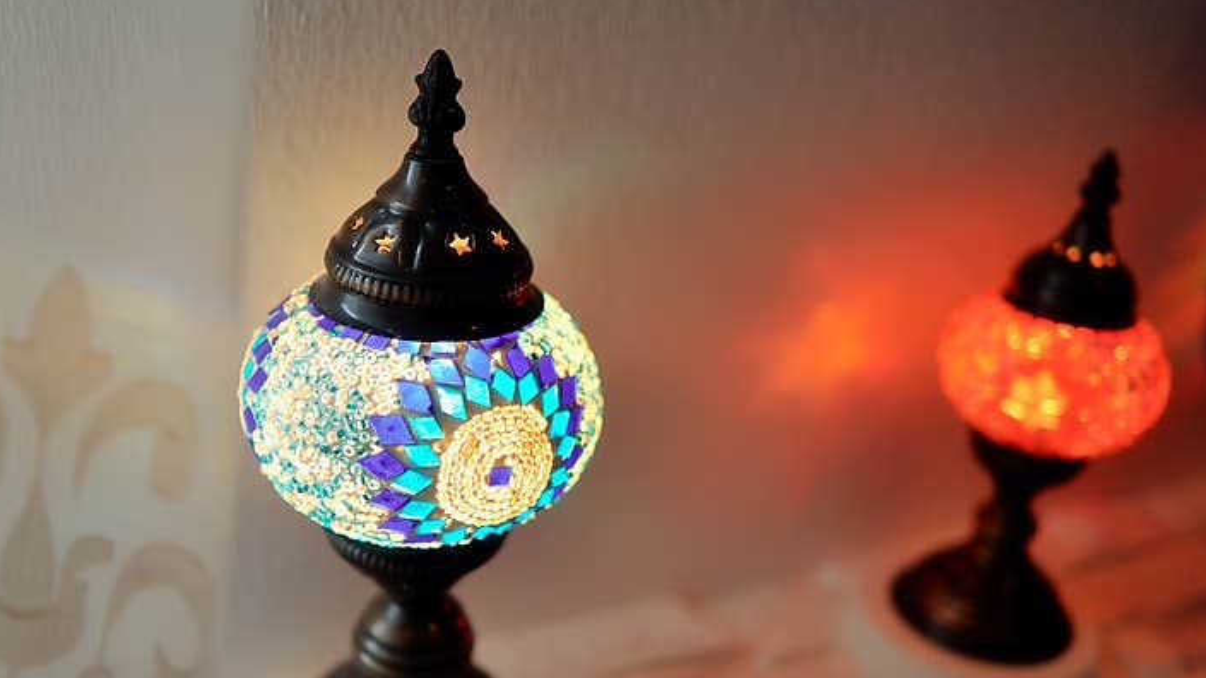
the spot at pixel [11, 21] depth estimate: 62.5 centimeters.
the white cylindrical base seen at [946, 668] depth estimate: 99.8 centimeters.
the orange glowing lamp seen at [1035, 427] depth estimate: 91.3 centimeters.
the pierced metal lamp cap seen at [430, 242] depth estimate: 71.5 centimeters.
